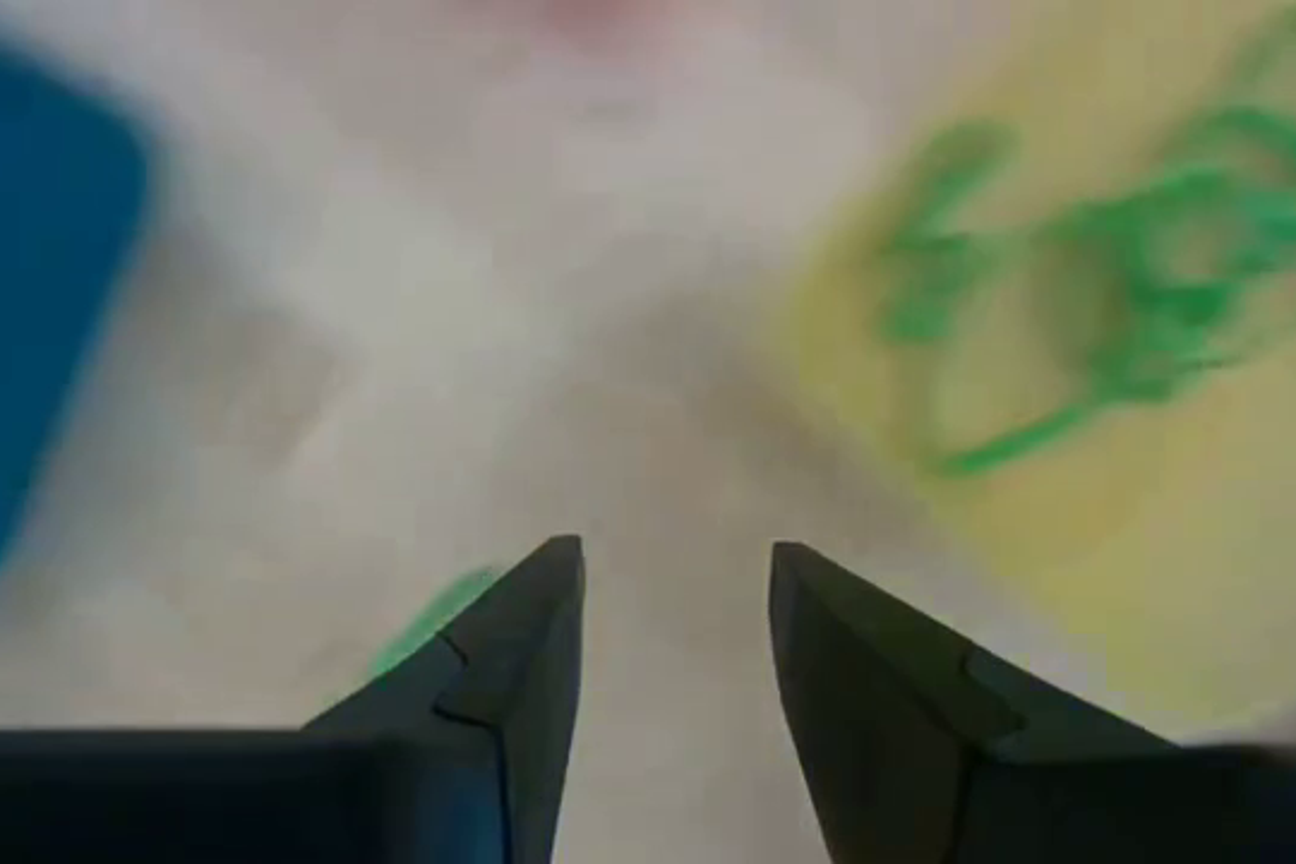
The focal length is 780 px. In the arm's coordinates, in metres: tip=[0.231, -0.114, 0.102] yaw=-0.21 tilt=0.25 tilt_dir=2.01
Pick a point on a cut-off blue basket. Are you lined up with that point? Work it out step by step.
Cut-off blue basket: at (27, 159)
Spot straight below the gripper: (711, 438)
Error right in the picture ≈ -0.201 m
Error up in the picture ≈ 0.079 m
Picture right, in the arm's axes = (cos(yaw), sin(yaw)) = (cos(-0.21), sin(-0.21)) = (0.978, -0.208)
Picture up, in the arm's axes = (-sin(yaw), cos(yaw)) = (0.208, 0.978)
Move = error right × picture right + error up × picture up = -0.201 × (0.978, -0.208) + 0.079 × (0.208, 0.978) = (-0.180, 0.119) m
Target = tip + move = (0.231, -0.114) + (-0.180, 0.119) = (0.051, 0.005) m
Distance to move = √((-0.180)² + 0.119²) = 0.216 m
Lined up (within 0.02 m)? 0.216 ≥ 0.02, so no
